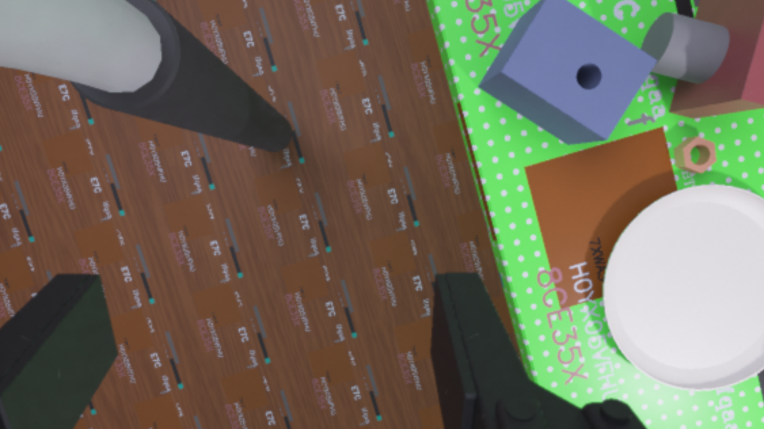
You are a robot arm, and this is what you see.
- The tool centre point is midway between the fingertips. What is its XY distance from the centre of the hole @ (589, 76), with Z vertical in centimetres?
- Around 21.0 cm
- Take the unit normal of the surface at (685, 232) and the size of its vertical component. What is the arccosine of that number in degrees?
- Around 0°
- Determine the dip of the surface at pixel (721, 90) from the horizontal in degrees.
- Around 90°
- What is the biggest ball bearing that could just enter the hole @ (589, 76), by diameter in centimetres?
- Around 1.8 cm
